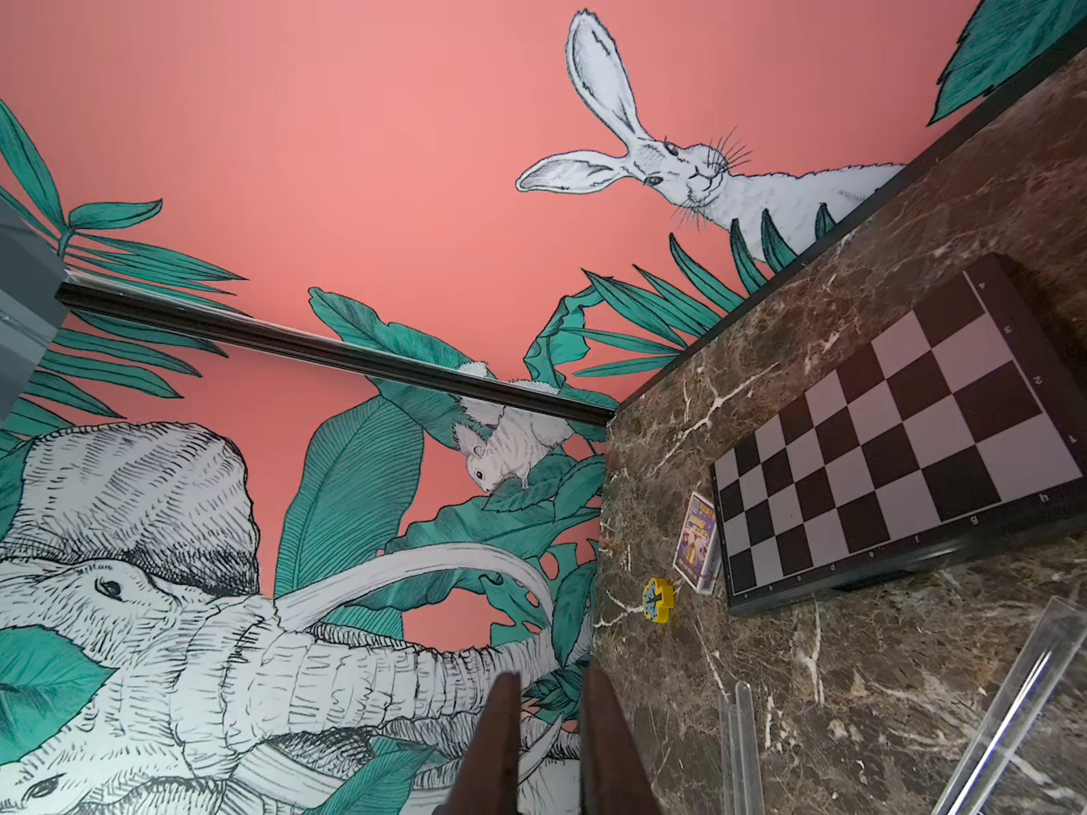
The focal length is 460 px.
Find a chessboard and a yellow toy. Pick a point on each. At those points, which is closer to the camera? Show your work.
Chessboard: at (948, 443), depth ≈ 26.6 cm
Yellow toy: at (658, 595), depth ≈ 57.1 cm
Depths: 26.6 < 57.1
Closer to the camera: chessboard
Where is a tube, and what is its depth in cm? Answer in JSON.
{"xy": [1066, 623], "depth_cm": 22.3}
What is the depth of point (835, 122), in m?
0.366
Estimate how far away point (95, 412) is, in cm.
70.9
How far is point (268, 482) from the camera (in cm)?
74.8
